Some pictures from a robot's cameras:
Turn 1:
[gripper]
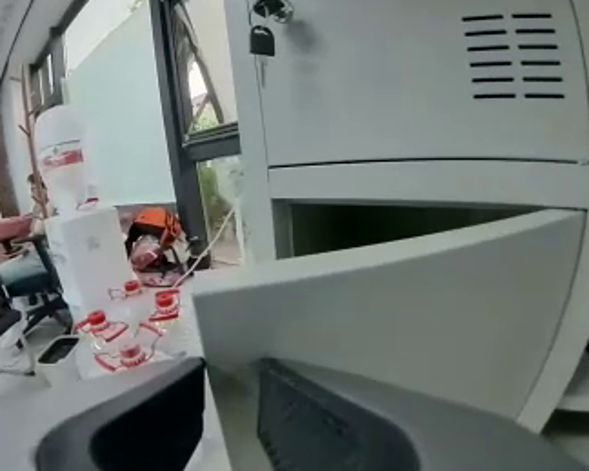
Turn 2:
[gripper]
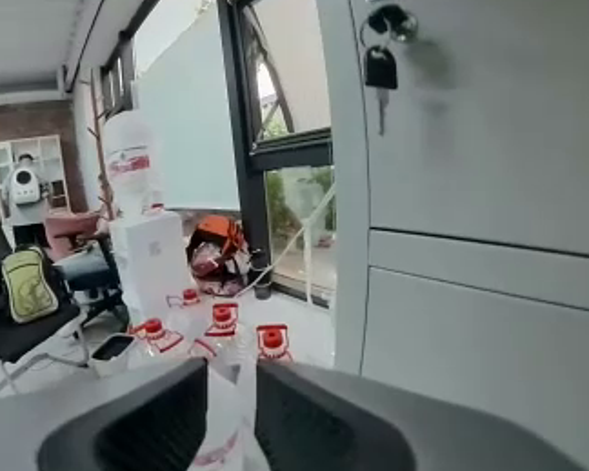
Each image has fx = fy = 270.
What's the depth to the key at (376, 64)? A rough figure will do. roughly 15 cm
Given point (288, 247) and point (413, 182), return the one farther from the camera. point (288, 247)
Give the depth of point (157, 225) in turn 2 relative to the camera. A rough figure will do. roughly 113 cm
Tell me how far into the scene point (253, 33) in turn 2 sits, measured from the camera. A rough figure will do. roughly 121 cm
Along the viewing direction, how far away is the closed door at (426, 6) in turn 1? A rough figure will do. roughly 16 cm
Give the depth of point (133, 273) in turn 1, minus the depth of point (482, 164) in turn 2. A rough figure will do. 107 cm
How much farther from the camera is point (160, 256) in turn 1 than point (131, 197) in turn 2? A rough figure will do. 17 cm
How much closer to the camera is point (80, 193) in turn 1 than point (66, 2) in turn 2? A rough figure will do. 62 cm
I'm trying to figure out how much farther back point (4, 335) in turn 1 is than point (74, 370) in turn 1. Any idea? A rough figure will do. roughly 16 cm
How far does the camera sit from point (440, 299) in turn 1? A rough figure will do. roughly 12 cm
